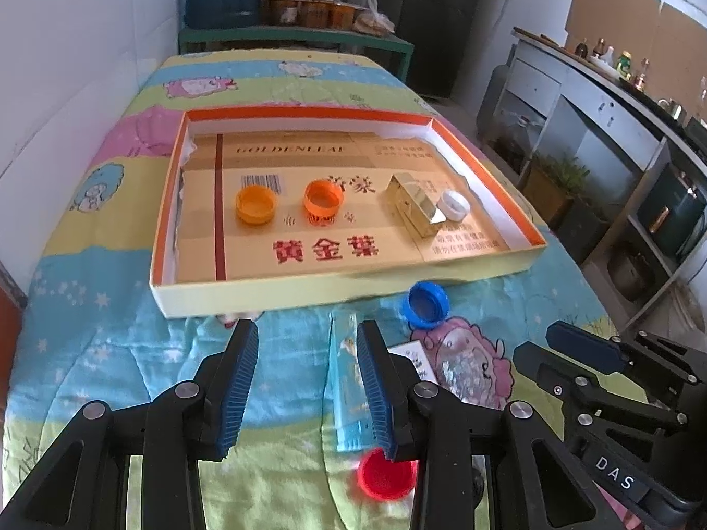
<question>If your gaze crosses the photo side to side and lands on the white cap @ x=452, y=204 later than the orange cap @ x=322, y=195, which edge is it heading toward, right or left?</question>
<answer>Right.</answer>
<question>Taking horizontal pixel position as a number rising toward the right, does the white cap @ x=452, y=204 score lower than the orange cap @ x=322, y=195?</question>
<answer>No.</answer>
